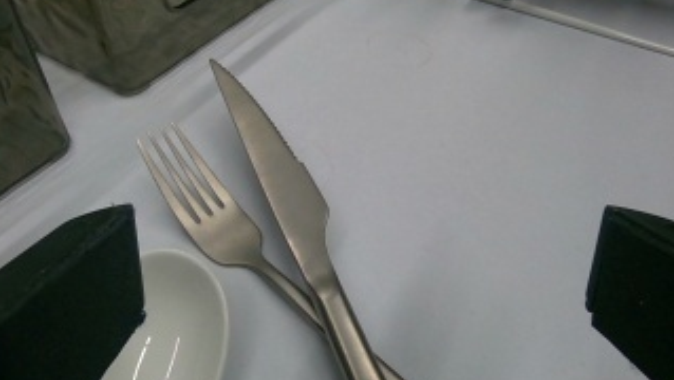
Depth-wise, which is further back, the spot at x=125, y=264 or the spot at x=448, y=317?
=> the spot at x=448, y=317
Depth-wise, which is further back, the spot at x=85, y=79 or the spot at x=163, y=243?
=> the spot at x=85, y=79
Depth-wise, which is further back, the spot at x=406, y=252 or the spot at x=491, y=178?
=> the spot at x=491, y=178
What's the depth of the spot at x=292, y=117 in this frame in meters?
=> about 0.233 metres
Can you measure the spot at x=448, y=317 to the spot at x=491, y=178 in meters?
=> about 0.079 metres
